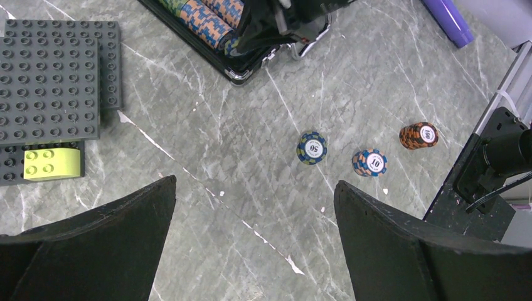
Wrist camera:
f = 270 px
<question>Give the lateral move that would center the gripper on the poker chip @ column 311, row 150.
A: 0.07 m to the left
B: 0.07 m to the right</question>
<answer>B: 0.07 m to the right</answer>
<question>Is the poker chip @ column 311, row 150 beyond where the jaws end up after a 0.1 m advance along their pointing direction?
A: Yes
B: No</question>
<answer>A: Yes</answer>
